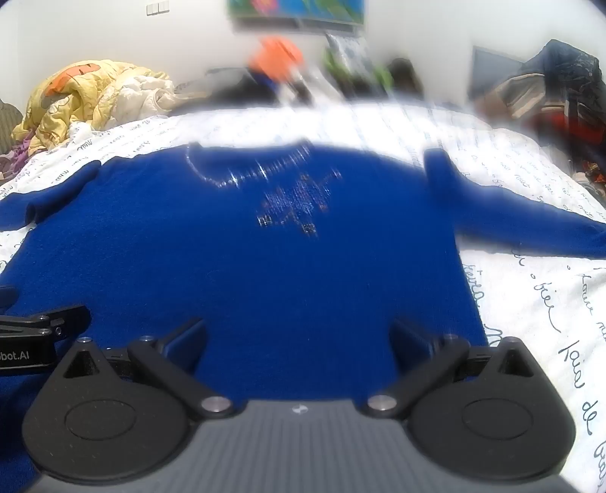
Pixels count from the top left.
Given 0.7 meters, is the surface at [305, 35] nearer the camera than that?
no
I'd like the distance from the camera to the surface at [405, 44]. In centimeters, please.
208.7 centimeters
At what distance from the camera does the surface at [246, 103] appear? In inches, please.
26.4 inches
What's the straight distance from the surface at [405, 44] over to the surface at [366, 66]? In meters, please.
0.668 meters
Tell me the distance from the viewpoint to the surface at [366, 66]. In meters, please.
1.982 meters
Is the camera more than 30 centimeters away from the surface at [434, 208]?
no
